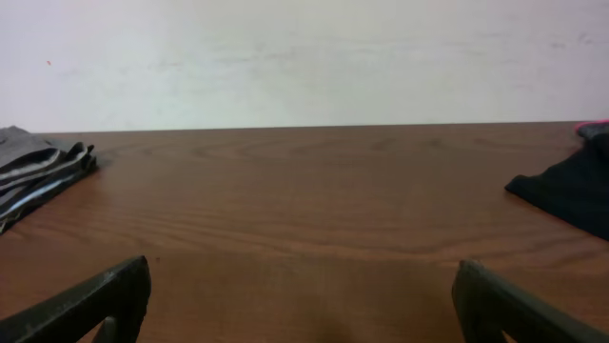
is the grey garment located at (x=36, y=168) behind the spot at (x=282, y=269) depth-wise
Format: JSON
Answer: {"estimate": true}
